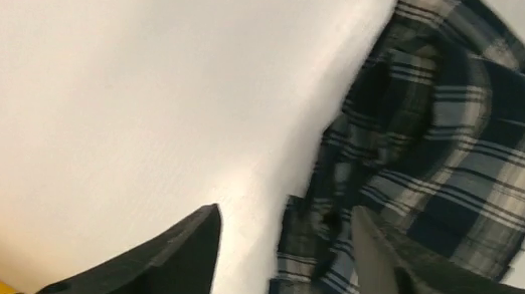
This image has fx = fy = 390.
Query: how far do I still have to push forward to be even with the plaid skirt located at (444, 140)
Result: about 11.7 centimetres
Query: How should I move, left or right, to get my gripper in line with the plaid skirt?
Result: right
